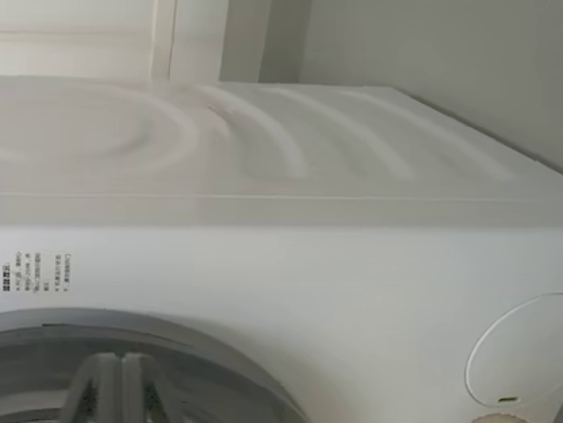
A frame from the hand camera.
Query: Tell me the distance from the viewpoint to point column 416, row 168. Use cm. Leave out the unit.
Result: 64.5
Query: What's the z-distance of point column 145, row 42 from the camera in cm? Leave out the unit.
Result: 144.0
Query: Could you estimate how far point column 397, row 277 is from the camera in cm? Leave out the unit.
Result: 52.3
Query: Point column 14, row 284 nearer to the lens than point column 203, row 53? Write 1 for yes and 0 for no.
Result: 1
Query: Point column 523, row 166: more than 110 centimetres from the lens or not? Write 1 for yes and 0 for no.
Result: 0
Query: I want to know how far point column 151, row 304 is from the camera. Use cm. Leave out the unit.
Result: 46.5
